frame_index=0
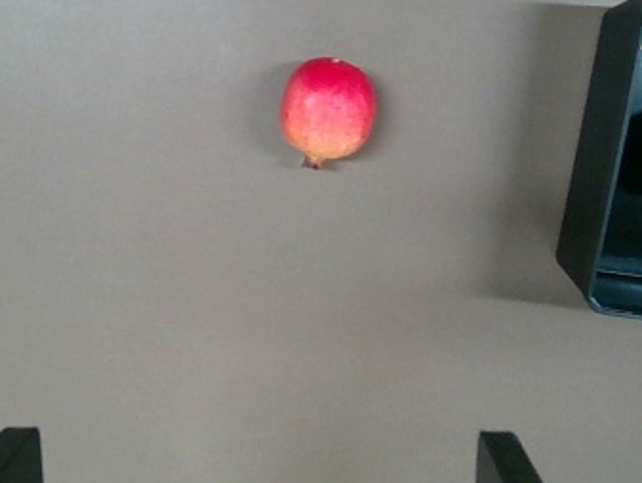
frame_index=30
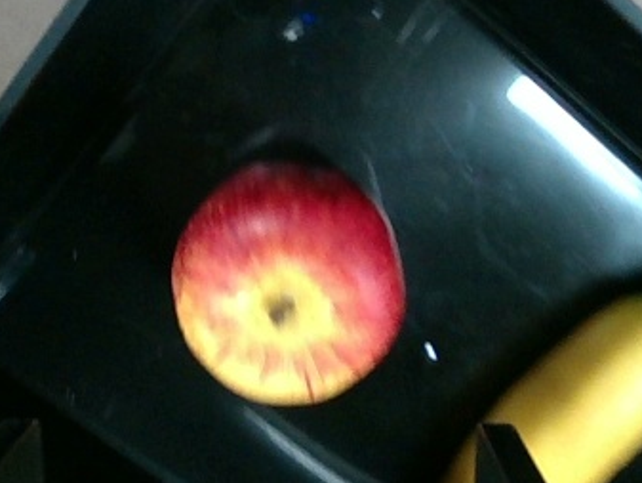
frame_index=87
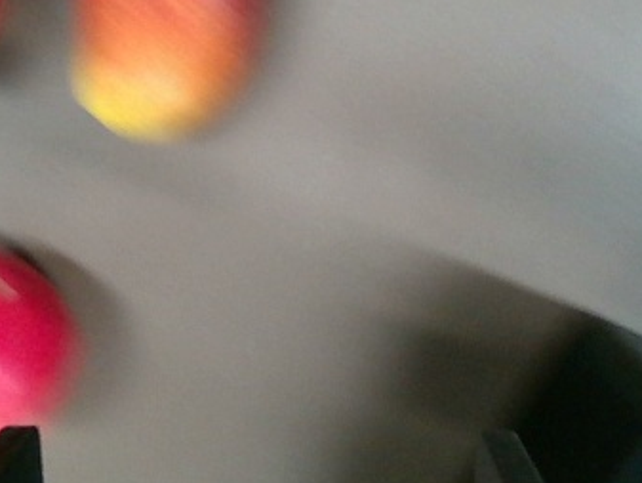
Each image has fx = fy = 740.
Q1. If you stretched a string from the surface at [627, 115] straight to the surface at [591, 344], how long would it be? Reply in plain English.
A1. 9.2cm

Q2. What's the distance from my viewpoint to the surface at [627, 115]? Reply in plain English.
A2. Around 28.7cm.

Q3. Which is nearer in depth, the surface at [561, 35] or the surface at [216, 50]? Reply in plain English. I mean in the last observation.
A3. The surface at [216, 50] is nearer.

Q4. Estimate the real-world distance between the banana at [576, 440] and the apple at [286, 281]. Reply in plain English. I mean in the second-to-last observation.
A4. Roughly 12.0cm.

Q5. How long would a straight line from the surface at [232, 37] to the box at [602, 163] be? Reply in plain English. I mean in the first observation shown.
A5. About 30.9cm.

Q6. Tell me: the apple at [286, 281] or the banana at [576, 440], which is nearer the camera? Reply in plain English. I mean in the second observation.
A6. the apple

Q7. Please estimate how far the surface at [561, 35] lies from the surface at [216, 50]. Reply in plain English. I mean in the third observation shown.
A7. It's about 13.3cm.

